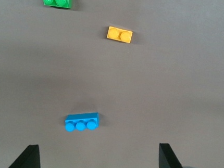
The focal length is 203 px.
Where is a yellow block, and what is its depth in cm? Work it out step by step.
Pixel: (120, 34)
Edges: (107, 31), (131, 37)
Apparent span = √((131 − 107)² + (37 − 31)²) = 25 px
Actual span ≈ 6.4 cm
Distance from the camera = focal length × actual span ÷ apparent span = 203 × 6.4 ÷ 25 = 52.0 cm
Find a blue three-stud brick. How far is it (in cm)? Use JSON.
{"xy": [82, 122], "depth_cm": 58.7}
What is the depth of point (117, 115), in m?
0.625
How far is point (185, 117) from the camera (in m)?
0.623
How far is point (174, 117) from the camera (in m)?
0.624
